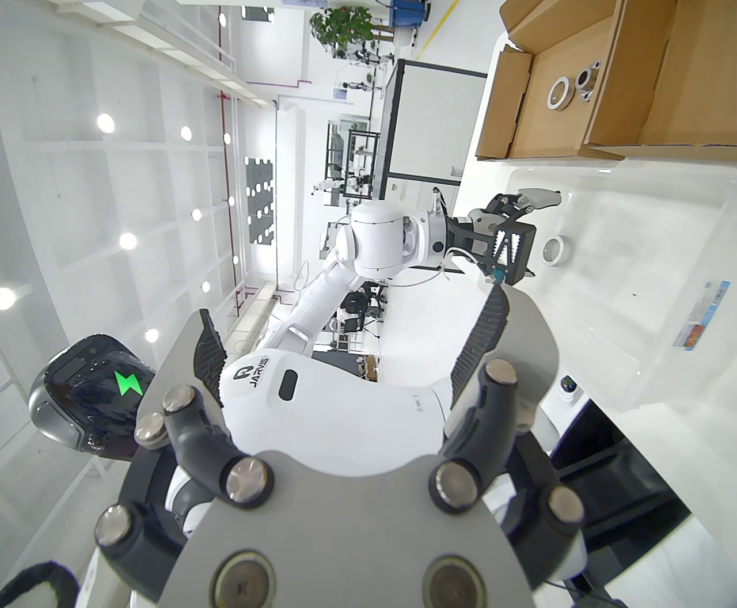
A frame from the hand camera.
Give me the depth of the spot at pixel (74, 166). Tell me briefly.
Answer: 3.05 m from the camera.
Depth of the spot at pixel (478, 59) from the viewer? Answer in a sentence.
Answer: It's 2.08 m away.
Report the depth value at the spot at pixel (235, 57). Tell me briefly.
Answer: Depth: 5.43 m.
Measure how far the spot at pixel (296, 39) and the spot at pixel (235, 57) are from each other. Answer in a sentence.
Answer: It comes to 1.31 m.
